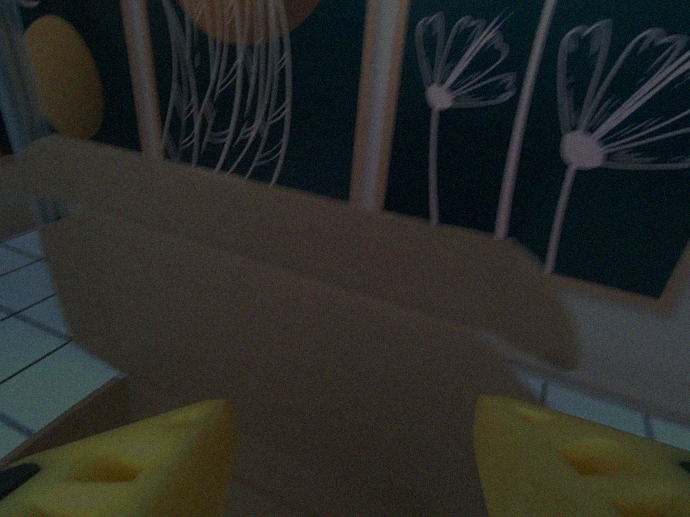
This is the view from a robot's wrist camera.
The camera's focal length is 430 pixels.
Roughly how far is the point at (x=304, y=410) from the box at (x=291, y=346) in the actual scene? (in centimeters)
About 5.2 centimetres
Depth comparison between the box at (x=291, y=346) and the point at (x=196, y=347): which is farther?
The point at (x=196, y=347)
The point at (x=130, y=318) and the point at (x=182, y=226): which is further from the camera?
The point at (x=130, y=318)
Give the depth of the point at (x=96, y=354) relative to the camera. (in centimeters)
About 36.4 centimetres
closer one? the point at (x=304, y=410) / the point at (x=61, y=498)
The point at (x=61, y=498)
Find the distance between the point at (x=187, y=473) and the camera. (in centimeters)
About 6.7 centimetres
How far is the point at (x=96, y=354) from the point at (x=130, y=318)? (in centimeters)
About 8.4 centimetres
